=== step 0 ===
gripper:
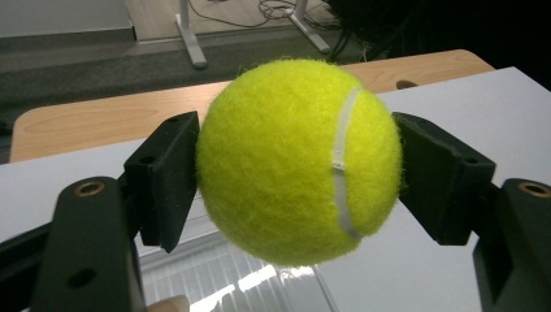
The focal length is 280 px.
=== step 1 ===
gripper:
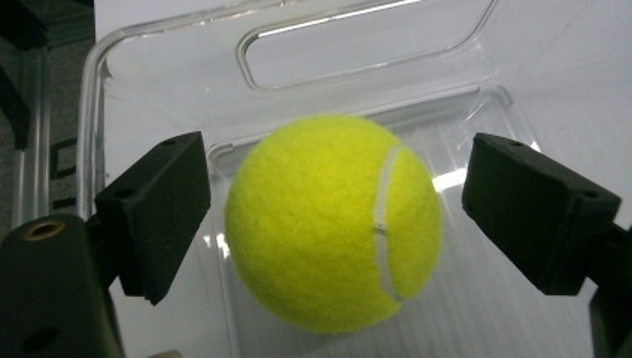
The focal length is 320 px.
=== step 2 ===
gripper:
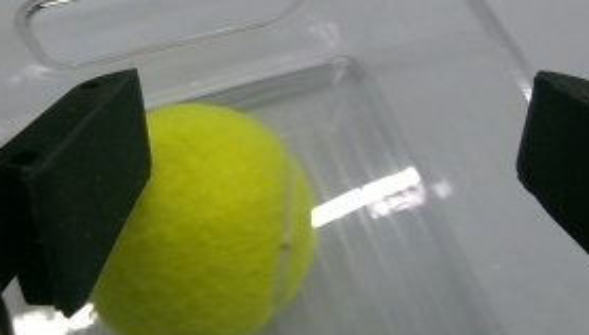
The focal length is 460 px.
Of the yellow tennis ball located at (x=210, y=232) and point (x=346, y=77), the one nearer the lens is the yellow tennis ball located at (x=210, y=232).
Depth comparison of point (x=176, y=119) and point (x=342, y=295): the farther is point (x=342, y=295).
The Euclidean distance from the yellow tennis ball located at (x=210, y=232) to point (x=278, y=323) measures 5 centimeters.
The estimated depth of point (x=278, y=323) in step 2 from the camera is 15 centimeters.
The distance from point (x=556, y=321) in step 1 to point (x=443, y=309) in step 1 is 4 centimeters.
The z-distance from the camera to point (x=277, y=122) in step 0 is 8 centimeters.
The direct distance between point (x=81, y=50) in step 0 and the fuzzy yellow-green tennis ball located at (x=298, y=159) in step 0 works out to 172 centimeters.
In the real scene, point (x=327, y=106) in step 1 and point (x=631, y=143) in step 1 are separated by 14 centimeters, point to point.
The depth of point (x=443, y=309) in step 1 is 12 centimeters.
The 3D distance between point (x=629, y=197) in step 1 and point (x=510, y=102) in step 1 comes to 6 centimeters.
